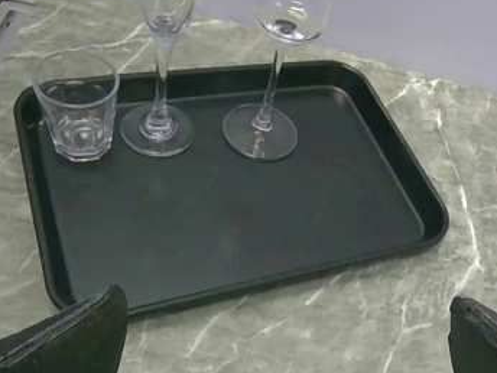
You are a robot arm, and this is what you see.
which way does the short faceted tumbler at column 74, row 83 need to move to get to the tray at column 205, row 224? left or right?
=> right
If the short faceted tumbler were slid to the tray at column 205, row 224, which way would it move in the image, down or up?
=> down
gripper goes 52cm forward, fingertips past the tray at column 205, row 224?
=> yes
